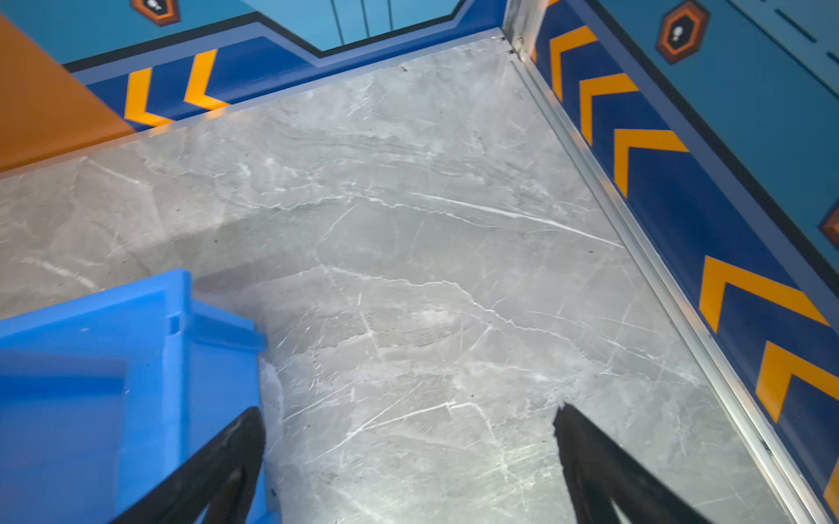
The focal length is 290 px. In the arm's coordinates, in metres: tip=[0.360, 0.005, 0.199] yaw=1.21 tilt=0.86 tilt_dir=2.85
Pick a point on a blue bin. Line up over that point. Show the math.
Blue bin: at (129, 374)
Spot straight below the gripper: (423, 397)
Offset right in the image ≈ -0.280 m
Offset up in the image ≈ 0.019 m
Image right, in the arm's axes = (cos(yaw), sin(yaw)) = (cos(1.21), sin(1.21)) = (0.353, 0.936)
Image up, in the arm's axes = (-sin(yaw), cos(yaw)) = (-0.936, 0.353)
Move = offset right × image right + offset up × image up = -0.280 × (0.353, 0.936) + 0.019 × (-0.936, 0.353) = (-0.117, -0.255) m
New position = tip + move = (0.360, 0.005) + (-0.117, -0.255) = (0.243, -0.250) m
Length of the move = √((-0.117)² + (-0.255)²) = 0.281 m
Lined up before moving (within 0.02 m)? 0.281 ≥ 0.02, so no
